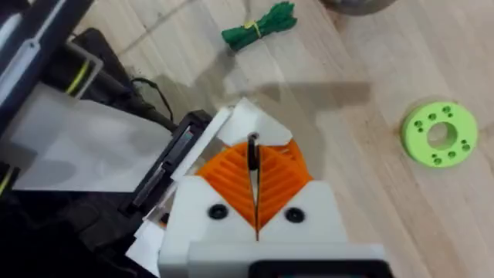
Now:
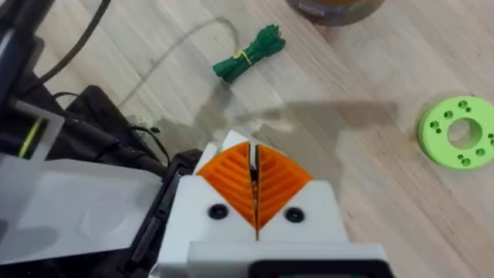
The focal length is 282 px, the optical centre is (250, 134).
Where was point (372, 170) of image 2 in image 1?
[354, 156]
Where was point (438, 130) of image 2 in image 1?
[420, 129]
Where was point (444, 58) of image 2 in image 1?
[439, 64]
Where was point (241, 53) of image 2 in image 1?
[253, 24]
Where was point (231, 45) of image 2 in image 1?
[243, 14]
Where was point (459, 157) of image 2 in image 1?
[433, 156]
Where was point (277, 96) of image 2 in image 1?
[279, 71]
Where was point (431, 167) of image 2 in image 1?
[406, 162]
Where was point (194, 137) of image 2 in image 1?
[191, 98]
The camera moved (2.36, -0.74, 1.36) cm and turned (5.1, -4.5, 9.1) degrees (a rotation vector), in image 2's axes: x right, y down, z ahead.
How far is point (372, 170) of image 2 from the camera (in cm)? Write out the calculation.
Match in image 1: (354, 156)
Lens distortion: small
Without the rotation = (354, 156) rotated by (-5.1, 4.5, -9.1) degrees = (385, 163)
Shift in x = 385 - 372 = 13 px
Pixels from centre = 385 - 250 = 135 px
Depth = (focal length * move right - pixels from centre * move ahead) / shift = (282 * 2.36 - 135 * 1.36) / 13 = (665.52 - 183.6) / 13 = 481.92 / 13 = 37.1 cm
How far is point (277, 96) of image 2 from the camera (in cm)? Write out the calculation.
Match in image 1: (279, 71)
Lens distortion: small
Without the rotation = (279, 71) rotated by (-5.1, 4.5, -9.1) degrees = (293, 91)
Shift in x = 293 - 277 = 16 px
Pixels from centre = 293 - 250 = 43 px
Depth = (focal length * move right - pixels from centre * move ahead) / shift = (282 * 2.36 - 43 * 1.36) / 16 = (665.52 - 58.48) / 16 = 607.04 / 16 = 37.9 cm
